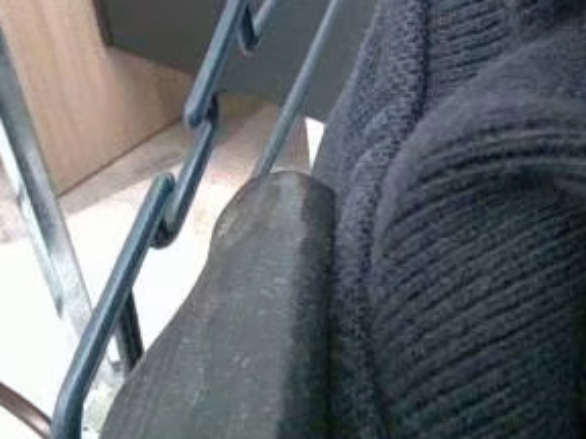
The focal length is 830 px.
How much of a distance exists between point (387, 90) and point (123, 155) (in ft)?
4.296

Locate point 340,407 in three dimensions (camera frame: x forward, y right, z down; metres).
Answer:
(0.065, 0.004, 0.015)

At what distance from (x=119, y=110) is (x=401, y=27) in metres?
1.259

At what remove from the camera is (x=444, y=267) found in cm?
6.1

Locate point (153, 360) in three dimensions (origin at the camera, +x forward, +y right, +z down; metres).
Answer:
(0.067, -0.011, 0.011)

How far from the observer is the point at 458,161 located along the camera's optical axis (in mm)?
60

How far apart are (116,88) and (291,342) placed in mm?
1264

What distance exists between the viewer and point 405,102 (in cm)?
7.5

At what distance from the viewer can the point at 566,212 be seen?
0.058m

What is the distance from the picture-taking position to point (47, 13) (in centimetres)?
115.1

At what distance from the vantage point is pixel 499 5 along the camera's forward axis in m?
0.067

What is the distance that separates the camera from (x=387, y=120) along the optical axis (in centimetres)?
7.7

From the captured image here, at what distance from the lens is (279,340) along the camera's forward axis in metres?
0.062

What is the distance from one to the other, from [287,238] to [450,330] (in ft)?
0.062

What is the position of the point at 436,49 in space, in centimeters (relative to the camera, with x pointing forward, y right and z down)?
(7.4, 1.3, -1.5)

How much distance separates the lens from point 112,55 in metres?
1.253
